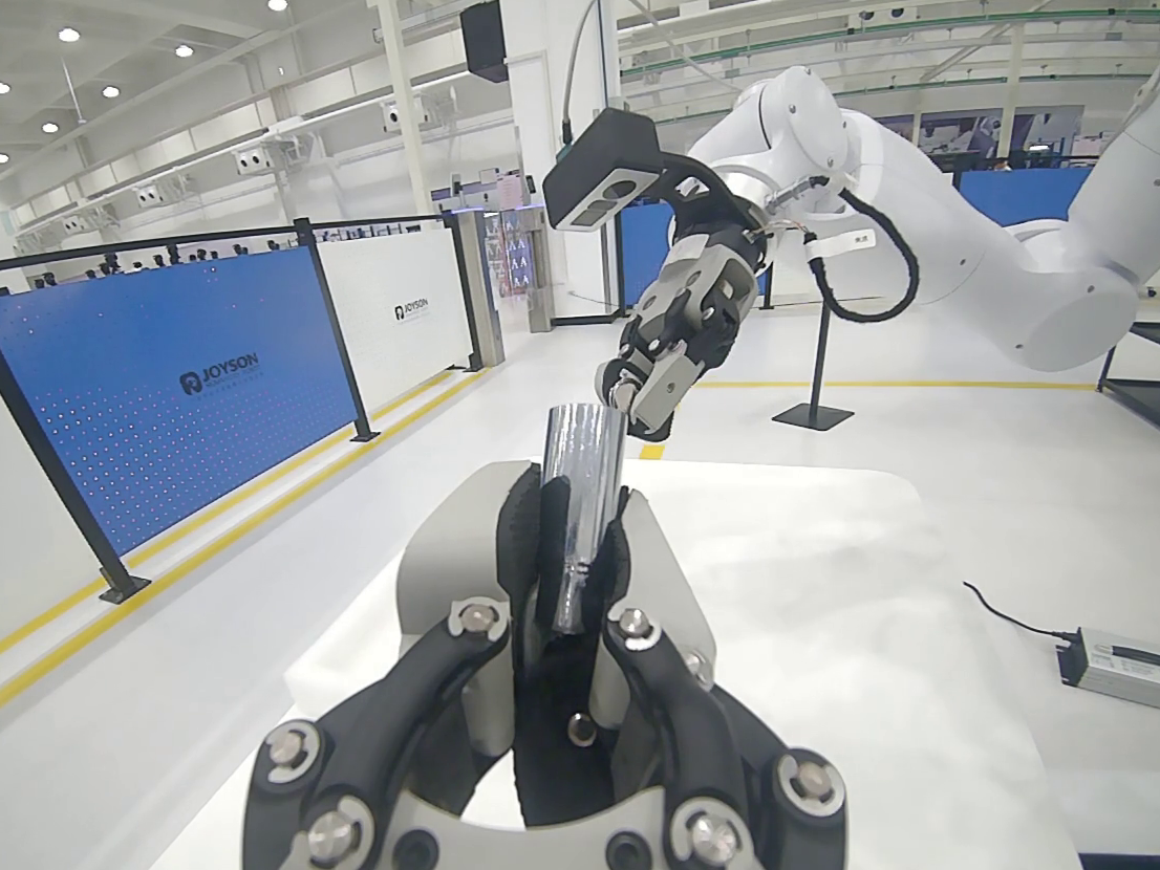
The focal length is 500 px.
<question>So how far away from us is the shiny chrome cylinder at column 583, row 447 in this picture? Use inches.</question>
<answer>Its depth is about 4.6 in.</answer>
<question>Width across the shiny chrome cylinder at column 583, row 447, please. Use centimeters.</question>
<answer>Maybe 1.5 cm.</answer>
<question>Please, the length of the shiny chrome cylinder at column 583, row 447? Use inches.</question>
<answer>Somewhere around 2.1 in.</answer>
